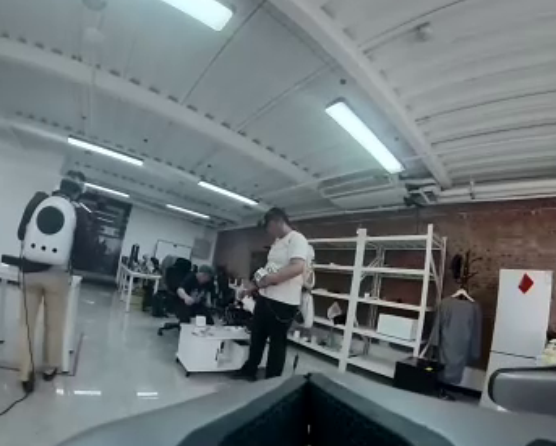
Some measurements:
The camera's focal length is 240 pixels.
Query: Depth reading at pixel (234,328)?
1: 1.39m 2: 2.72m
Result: 2
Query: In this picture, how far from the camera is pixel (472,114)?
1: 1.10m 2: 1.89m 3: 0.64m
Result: 2
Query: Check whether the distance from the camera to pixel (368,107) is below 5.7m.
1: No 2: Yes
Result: 2
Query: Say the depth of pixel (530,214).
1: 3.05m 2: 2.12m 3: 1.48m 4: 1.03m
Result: 2
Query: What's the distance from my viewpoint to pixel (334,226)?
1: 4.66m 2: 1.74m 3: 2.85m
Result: 1
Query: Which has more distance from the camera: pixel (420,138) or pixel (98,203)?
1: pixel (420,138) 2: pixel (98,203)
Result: 2
